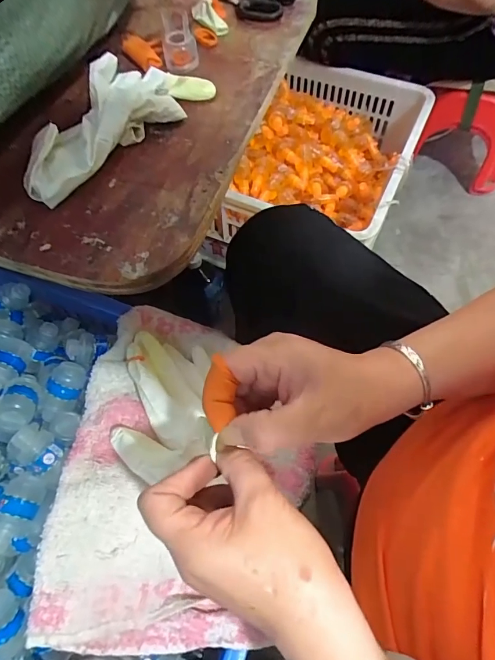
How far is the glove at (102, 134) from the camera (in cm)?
32.2
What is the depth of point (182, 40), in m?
0.348
